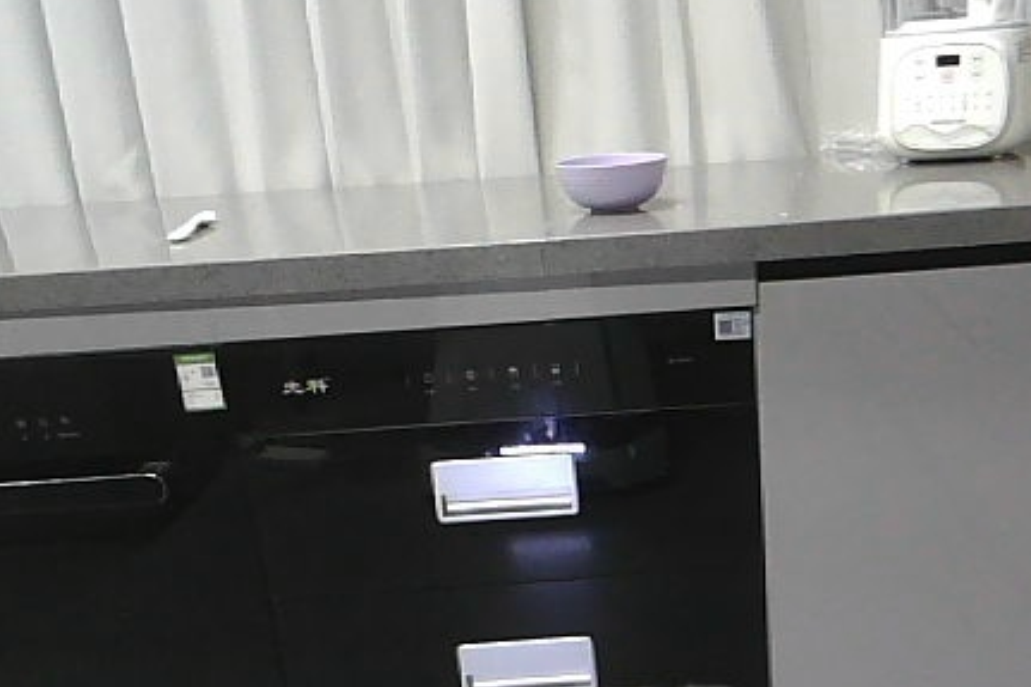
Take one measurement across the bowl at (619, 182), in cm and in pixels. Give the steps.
True size ~ 11.3 cm
Endpoints: (563, 185), (661, 180)
Size in pixels = sqrt((661 - 563)**2 + (185 - 180)**2) = 98 px
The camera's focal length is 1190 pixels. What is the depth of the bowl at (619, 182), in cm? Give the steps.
Distance from the camera = focal length * true size / size in pixels = 1190 * 11.3 / 98 = 137.2 cm
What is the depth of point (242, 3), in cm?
173.5
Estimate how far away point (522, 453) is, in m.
1.355
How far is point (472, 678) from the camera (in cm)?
144.8
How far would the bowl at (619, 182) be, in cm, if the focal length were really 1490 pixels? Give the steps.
Distance from the camera = focal length * true size / size in pixels = 1490 * 11.3 / 98 = 171.8 cm
